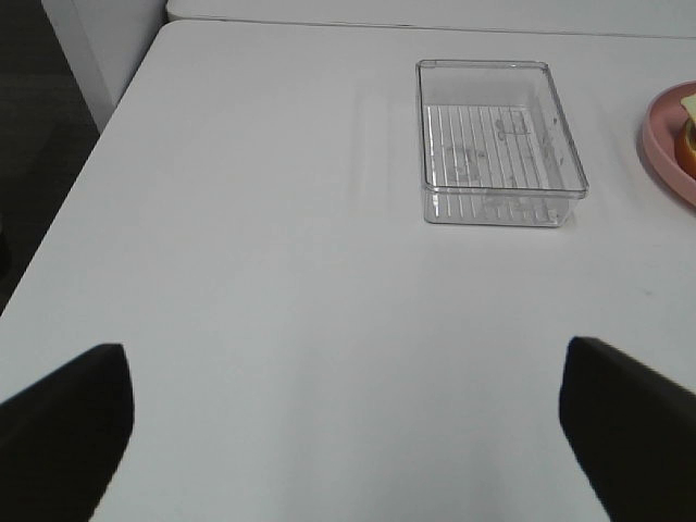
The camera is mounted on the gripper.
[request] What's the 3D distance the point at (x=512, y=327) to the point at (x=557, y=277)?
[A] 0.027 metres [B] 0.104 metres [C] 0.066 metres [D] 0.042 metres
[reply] [C]
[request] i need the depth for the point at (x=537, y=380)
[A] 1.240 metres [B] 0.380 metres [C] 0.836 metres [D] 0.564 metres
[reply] [B]
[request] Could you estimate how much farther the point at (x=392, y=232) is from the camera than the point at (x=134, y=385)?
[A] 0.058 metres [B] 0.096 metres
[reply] [B]
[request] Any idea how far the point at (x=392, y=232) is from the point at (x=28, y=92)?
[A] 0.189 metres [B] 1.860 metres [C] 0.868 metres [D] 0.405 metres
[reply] [B]
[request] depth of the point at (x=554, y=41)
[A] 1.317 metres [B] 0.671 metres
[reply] [B]
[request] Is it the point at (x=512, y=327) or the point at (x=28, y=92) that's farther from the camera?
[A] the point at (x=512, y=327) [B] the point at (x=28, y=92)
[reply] [B]
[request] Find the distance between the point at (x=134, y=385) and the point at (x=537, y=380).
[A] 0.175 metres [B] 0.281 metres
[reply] [B]
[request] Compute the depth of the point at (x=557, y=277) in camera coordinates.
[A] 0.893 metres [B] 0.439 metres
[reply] [B]
